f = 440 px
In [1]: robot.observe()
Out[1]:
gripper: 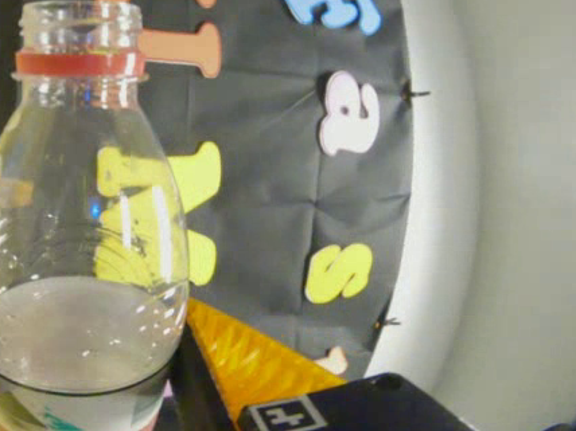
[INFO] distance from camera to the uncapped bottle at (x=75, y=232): 9 cm
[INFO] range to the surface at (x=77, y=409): 10 cm
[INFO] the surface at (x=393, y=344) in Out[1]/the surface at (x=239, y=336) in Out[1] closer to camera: the surface at (x=239, y=336) in Out[1]
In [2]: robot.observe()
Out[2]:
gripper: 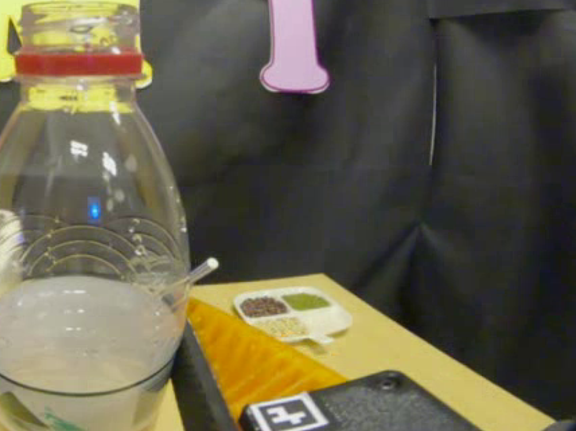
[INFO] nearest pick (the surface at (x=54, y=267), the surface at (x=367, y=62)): the surface at (x=54, y=267)
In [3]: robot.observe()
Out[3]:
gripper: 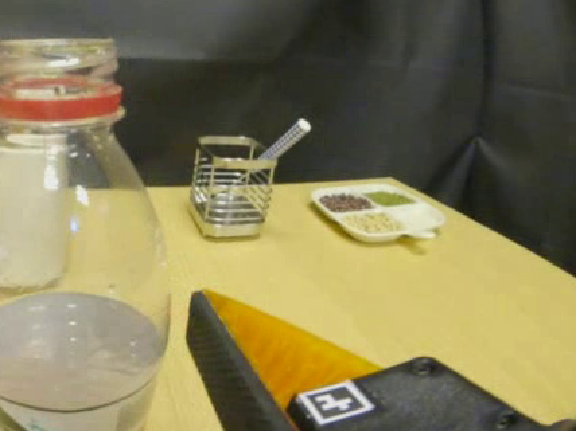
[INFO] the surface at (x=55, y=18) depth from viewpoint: 49 cm
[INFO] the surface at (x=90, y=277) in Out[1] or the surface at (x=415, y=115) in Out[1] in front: the surface at (x=90, y=277) in Out[1]
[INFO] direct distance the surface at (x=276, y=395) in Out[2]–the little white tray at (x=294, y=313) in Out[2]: 56 cm
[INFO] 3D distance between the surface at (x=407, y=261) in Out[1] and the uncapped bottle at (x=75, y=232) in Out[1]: 154 cm
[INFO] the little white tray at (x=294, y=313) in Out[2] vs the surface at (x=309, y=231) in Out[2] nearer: the little white tray at (x=294, y=313) in Out[2]
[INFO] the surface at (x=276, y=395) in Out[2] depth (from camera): 10 cm
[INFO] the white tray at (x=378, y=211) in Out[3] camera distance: 56 cm
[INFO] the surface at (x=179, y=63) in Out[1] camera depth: 83 cm
